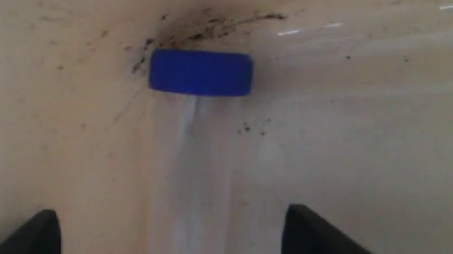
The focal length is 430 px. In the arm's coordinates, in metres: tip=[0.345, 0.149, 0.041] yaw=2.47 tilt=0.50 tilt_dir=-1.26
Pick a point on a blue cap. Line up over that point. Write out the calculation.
Blue cap: pixel (203, 73)
Spot straight below the gripper: (211, 205)
Error right in the image ≈ 0.005 m
Error up in the image ≈ 0.046 m
Image right, in the arm's axes = (cos(yaw), sin(yaw)) = (cos(2.47), sin(2.47)) = (-0.783, 0.622)
Image up, in the arm's axes = (-sin(yaw), cos(yaw)) = (-0.622, -0.783)
Move = error right · image right + error up · image up = 0.005 · (-0.783, 0.622) + 0.046 · (-0.622, -0.783) = (-0.033, -0.033) m
Goal = tip + move = (0.345, 0.149) + (-0.033, -0.033) = (0.312, 0.116) m
Length of the move = √((-0.033)² + (-0.033)²) = 0.047 m
Lined up before the move (within 0.02 m)? 0.047 ≥ 0.02, so no
